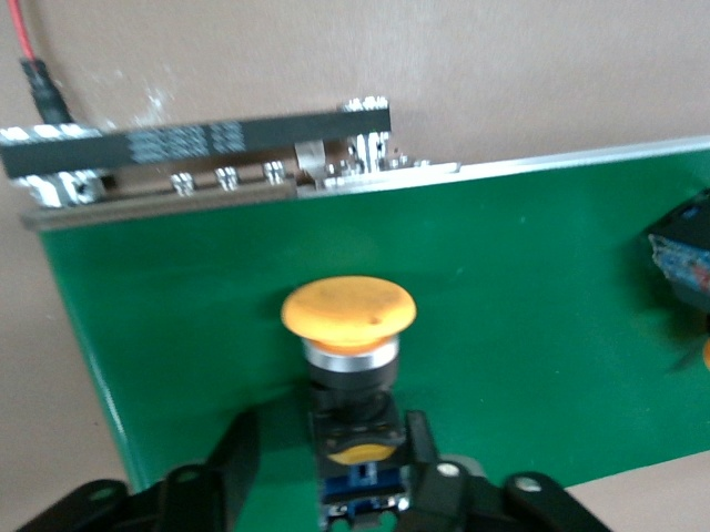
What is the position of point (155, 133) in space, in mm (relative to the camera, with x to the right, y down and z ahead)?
(-61, -42, 130)

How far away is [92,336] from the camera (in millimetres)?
138

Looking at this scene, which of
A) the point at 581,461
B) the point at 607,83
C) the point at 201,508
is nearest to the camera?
the point at 201,508

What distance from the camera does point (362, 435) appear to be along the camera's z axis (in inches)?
5.12

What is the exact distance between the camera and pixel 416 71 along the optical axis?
19.5 centimetres

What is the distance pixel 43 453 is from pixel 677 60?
0.381 metres

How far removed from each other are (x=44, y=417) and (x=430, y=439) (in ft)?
0.643

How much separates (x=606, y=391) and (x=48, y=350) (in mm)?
256

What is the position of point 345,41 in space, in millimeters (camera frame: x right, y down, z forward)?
(-6, -99, 185)

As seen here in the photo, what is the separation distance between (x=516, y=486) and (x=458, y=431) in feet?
0.237

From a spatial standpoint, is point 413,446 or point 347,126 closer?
point 413,446

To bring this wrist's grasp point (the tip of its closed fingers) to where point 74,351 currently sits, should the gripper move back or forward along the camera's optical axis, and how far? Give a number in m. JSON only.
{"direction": "forward", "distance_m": 0.041}

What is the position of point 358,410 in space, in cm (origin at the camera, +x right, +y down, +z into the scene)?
(0.0, 4.3, 13.3)

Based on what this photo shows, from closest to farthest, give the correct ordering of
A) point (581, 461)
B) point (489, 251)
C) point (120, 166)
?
1. point (120, 166)
2. point (489, 251)
3. point (581, 461)

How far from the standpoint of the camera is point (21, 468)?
0.219 meters

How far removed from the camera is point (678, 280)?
167 mm

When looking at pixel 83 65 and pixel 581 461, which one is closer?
pixel 83 65

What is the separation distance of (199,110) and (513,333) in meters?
0.159

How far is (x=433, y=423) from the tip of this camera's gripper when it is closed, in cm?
4.1

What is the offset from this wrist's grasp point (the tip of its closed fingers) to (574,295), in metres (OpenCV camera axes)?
(0.095, -0.053, 0.004)

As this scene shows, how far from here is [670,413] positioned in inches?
7.70

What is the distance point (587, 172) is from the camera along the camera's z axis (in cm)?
15.3

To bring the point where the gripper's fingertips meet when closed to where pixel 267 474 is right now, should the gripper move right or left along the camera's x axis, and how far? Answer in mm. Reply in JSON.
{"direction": "left", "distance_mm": 25}

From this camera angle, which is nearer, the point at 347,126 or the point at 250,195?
the point at 250,195

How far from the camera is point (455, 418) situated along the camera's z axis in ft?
0.568

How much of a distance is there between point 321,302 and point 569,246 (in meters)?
0.097

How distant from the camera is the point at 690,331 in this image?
184 millimetres
